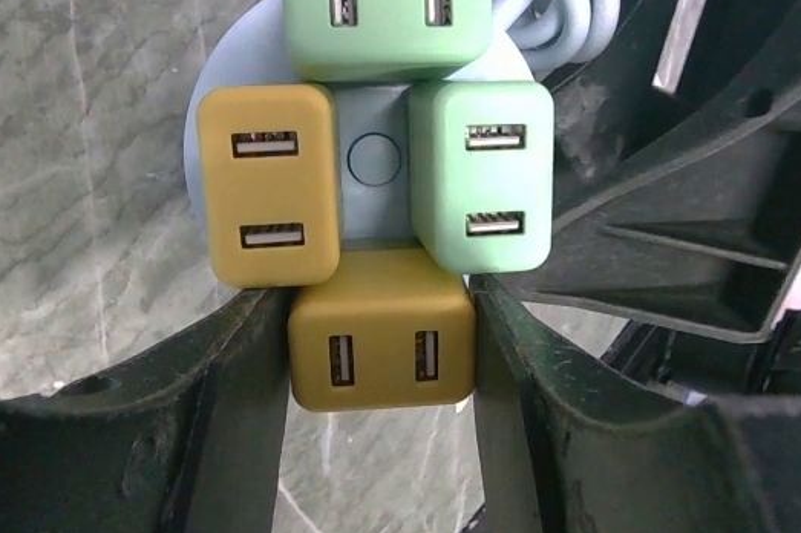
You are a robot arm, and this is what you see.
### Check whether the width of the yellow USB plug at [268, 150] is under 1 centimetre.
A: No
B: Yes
A

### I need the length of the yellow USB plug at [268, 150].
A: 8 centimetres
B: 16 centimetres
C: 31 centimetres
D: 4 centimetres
D

